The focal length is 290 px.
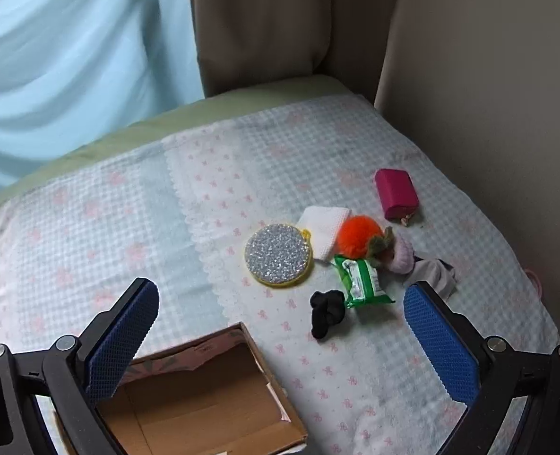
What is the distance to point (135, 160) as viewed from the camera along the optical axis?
67.3 centimetres

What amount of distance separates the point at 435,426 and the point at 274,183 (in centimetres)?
58.0

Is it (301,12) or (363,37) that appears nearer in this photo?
(301,12)

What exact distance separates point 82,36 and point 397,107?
0.99 meters

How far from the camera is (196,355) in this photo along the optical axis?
15.24 inches

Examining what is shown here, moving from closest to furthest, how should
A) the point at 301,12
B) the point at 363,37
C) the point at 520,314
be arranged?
1. the point at 520,314
2. the point at 301,12
3. the point at 363,37

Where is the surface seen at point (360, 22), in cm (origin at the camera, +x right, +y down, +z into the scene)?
(22.2, -55.4, 62.6)

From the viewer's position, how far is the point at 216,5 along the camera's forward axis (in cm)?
51.6

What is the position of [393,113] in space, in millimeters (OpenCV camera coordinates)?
(366, -360, 827)

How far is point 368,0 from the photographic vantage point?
0.57m

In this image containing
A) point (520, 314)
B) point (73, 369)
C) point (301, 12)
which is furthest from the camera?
point (301, 12)

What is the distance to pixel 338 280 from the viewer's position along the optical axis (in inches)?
19.99

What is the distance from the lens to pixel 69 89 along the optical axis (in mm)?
647

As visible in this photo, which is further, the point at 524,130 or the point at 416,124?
the point at 416,124

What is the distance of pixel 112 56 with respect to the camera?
25.82 inches

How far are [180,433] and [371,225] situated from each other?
46.6 centimetres

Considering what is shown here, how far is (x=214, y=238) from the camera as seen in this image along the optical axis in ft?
1.82

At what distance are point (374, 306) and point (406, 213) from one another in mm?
199

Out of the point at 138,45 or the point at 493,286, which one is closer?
the point at 493,286

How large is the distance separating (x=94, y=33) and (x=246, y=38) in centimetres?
46.2

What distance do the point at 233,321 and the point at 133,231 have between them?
0.947ft

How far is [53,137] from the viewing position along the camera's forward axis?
2.376 ft

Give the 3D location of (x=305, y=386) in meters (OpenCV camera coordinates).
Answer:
(0.039, 0.253, 0.410)
